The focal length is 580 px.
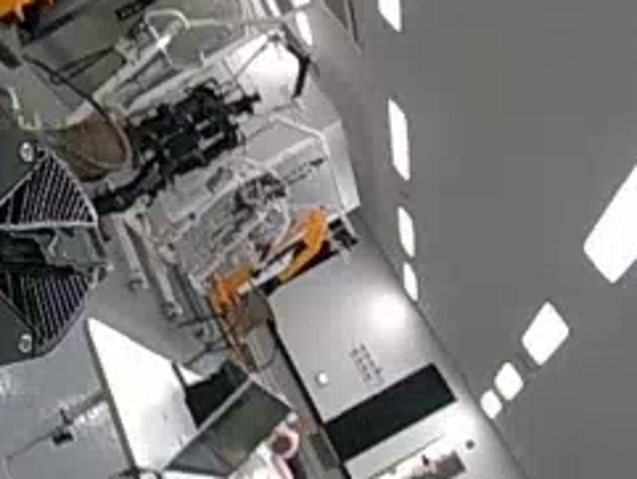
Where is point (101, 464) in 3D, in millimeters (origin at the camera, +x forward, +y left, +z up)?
(2399, 937, -972)

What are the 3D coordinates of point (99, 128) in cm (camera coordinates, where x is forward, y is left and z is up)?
(222.0, 87.3, 44.2)

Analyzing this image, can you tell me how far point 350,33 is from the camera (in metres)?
5.733

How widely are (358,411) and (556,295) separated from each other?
4.722 m

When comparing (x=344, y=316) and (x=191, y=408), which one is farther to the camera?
(x=344, y=316)

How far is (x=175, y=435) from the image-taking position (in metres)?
1.202

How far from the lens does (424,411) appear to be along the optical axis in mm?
8634

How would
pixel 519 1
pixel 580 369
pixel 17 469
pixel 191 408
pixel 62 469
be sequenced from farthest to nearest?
pixel 580 369, pixel 519 1, pixel 62 469, pixel 17 469, pixel 191 408

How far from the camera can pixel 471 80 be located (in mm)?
3968

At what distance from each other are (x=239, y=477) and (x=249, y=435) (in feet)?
0.870

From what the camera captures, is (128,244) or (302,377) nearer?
(128,244)

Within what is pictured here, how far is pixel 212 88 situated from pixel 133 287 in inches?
62.41

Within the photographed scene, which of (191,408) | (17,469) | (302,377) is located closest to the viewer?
(191,408)

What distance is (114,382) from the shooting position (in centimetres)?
105.9

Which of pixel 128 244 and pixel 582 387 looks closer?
pixel 128 244

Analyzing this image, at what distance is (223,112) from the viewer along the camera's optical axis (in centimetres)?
323.7

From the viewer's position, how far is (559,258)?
4194 millimetres

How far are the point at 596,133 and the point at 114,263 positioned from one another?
9.913ft

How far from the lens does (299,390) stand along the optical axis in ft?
27.627

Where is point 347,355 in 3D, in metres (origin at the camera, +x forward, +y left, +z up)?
(8.516, -0.410, -1.718)

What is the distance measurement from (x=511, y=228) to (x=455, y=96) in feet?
3.808

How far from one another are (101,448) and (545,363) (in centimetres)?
446.0

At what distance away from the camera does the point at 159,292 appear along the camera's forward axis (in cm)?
450.9
